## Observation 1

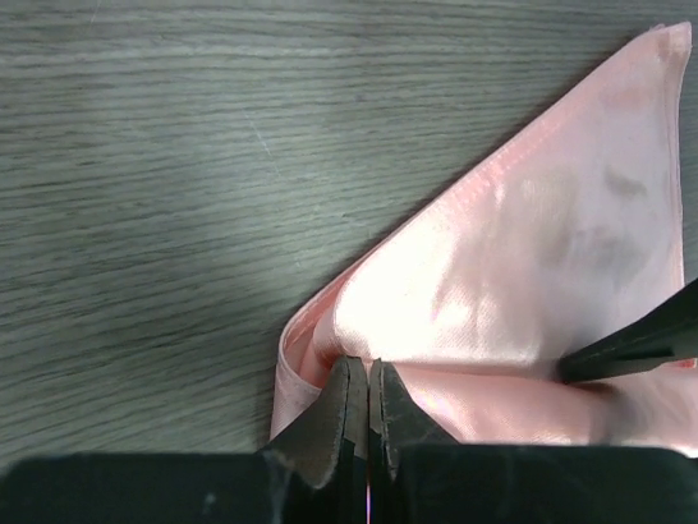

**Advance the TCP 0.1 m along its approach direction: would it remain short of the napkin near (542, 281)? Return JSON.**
{"value": false}

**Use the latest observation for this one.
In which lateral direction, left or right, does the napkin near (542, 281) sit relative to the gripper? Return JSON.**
{"value": "right"}

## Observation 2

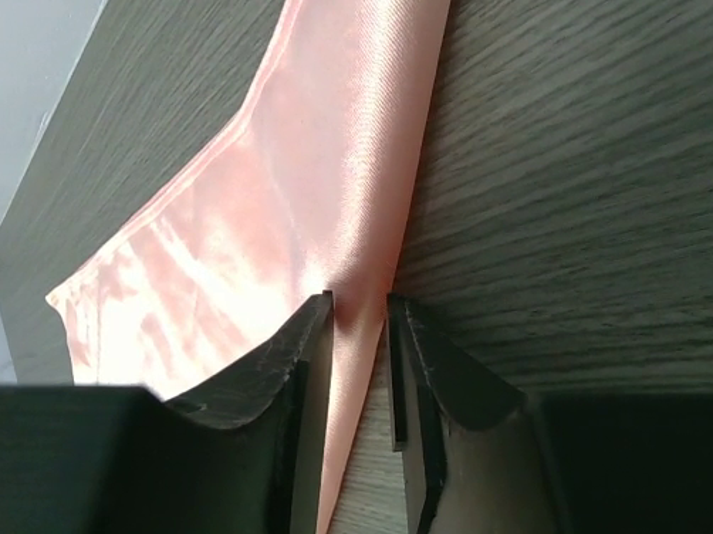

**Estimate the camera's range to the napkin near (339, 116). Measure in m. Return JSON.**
{"value_m": 0.147}

